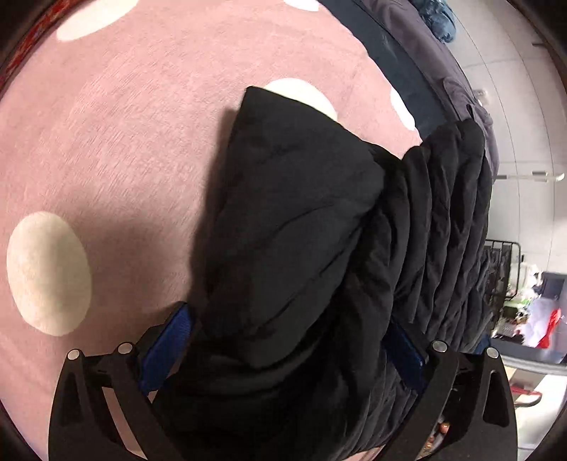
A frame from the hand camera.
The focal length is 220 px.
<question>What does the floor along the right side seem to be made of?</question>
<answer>It seems to be made of pale, glossy tiles.</answer>
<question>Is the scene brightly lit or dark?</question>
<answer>Fairly bright, with soft shadows</answer>
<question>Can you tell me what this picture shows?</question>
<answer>A black gripper is over a dark padded garment lying on a pink fabric with pale polka dots, with a tiled floor and some clutter off to the right.</answer>
<question>What's the as-the-crow-flies distance from the spot at (280, 263) to the black quilted padded jacket seen at (319, 248)? Answer in a sentence.</question>
<answer>The Euclidean distance from the spot at (280, 263) to the black quilted padded jacket seen at (319, 248) measures 18 millimetres.</answer>
